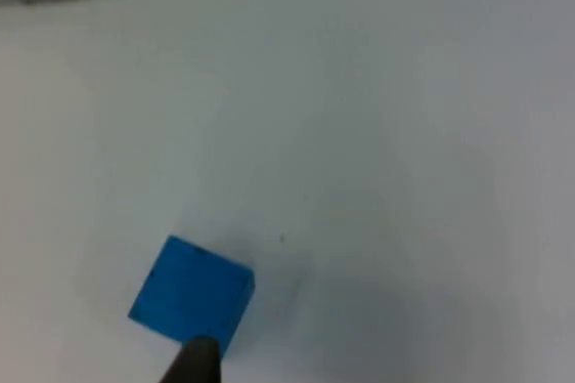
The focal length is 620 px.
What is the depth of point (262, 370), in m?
0.357
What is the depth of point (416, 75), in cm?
41.2
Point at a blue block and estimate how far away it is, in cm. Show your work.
Position in the image: (196, 293)
Endpoints: (174, 338), (213, 254)
Size in the image = √((213 − 174)² + (338 − 254)²) = 93 px
True size ≈ 4.8 cm
Distance from the camera = focal length × true size / size in the image = 620 × 4.8 / 93 = 32.0 cm
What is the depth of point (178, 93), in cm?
41.9
